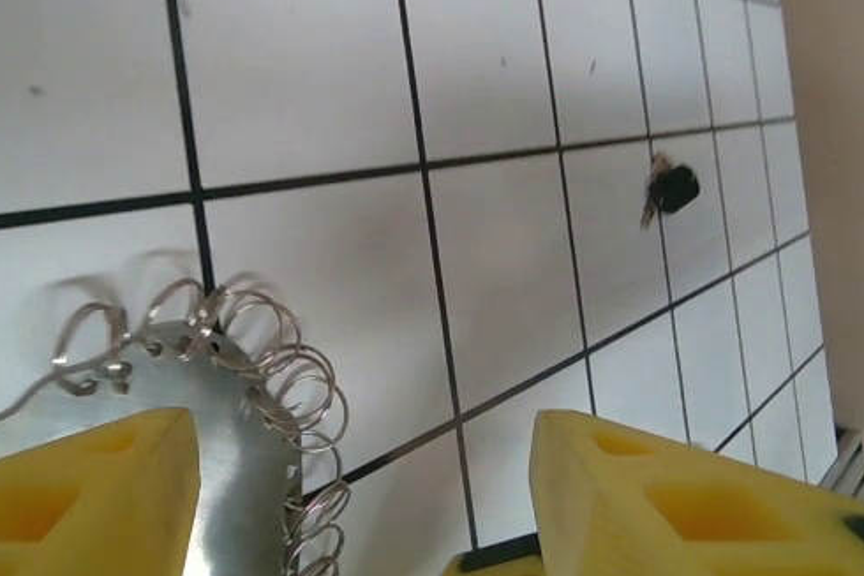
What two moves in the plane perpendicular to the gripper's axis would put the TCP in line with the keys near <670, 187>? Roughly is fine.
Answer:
right: 18 cm and down: 11 cm
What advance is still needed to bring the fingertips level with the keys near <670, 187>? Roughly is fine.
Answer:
approximately 29 cm
